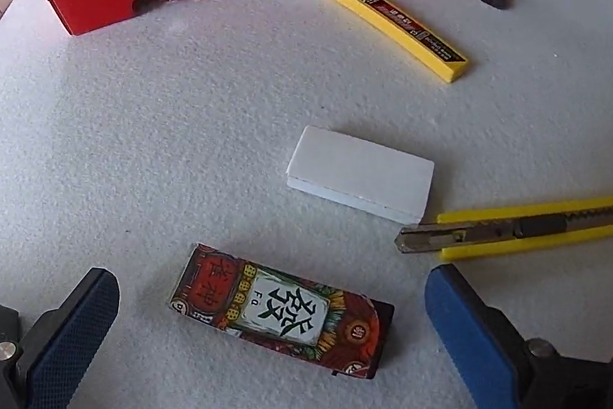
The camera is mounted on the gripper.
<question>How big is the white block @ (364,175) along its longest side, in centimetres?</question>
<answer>4.9 cm</answer>
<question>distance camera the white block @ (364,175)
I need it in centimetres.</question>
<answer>12.3 cm</answer>
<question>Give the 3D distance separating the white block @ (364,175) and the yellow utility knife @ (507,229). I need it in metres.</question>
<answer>0.057 m</answer>
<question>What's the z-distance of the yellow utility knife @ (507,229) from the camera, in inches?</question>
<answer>4.3 in</answer>
